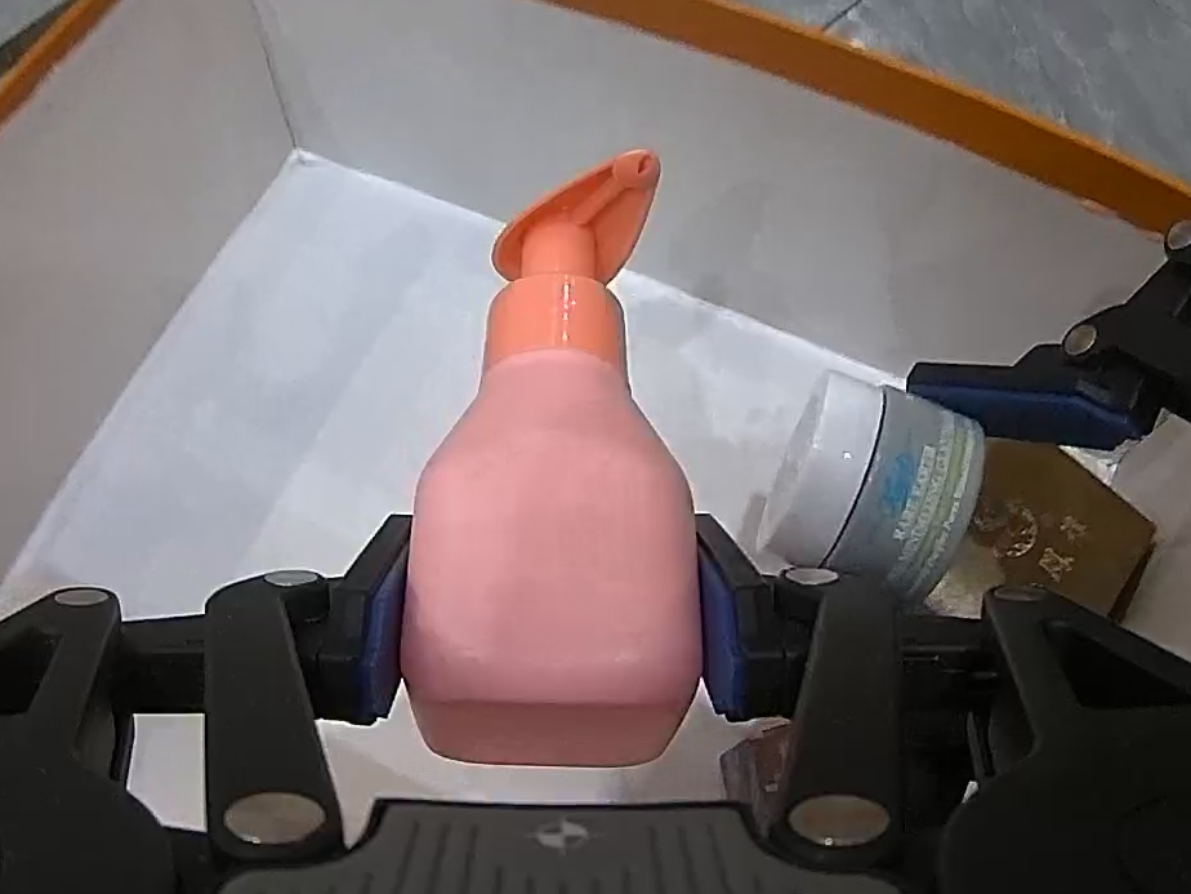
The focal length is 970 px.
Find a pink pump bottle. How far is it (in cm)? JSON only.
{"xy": [551, 546], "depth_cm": 11.9}
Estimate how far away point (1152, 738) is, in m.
0.06
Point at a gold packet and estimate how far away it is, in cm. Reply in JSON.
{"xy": [1060, 533], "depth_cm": 20.2}
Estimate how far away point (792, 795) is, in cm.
6.2
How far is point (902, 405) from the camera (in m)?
0.16
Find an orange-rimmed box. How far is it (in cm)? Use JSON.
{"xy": [686, 17], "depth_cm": 20.1}
